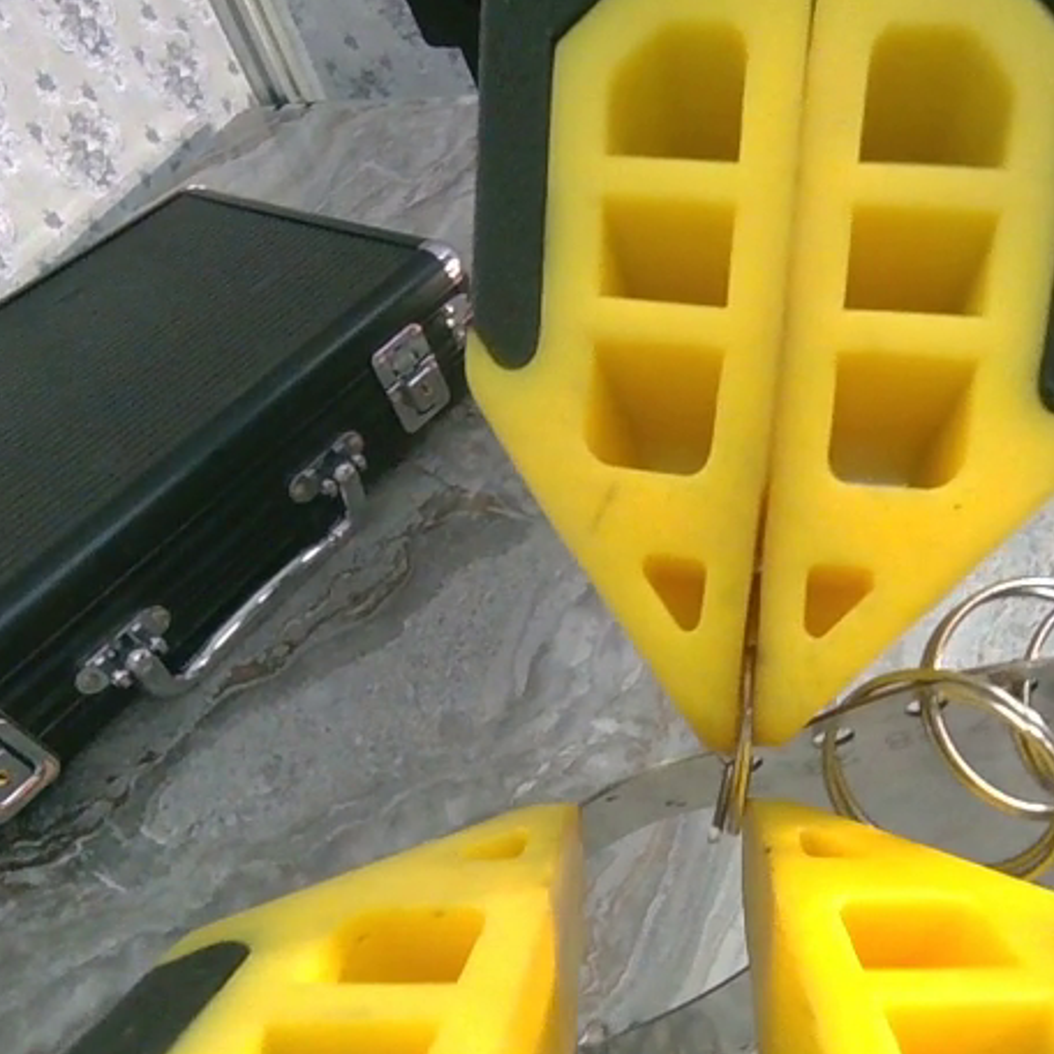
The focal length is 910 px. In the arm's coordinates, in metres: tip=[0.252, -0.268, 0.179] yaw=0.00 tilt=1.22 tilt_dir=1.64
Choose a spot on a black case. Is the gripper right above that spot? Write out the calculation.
Black case: at (102, 465)
Spot straight below the gripper: below the image
Offset right in the image ~ -0.210 m
Offset up in the image ~ 0.188 m
Image right, in the arm's axes = (cos(yaw), sin(yaw)) = (cos(0.00), sin(0.00)) = (1.000, 0.000)
Image up, in the arm's axes = (-sin(yaw), cos(yaw)) = (0.000, 1.000)
Move = offset right * image right + offset up * image up = -0.210 * (1.000, 0.000) + 0.188 * (0.000, 1.000) = (-0.210, 0.188) m
New position = tip + move = (0.252, -0.268) + (-0.210, 0.188) = (0.042, -0.080) m
Length of the move = sqrt((-0.210)**2 + 0.188**2) = 0.282 m
Lined up (within 0.02 m)? 0.282 >= 0.02, so no
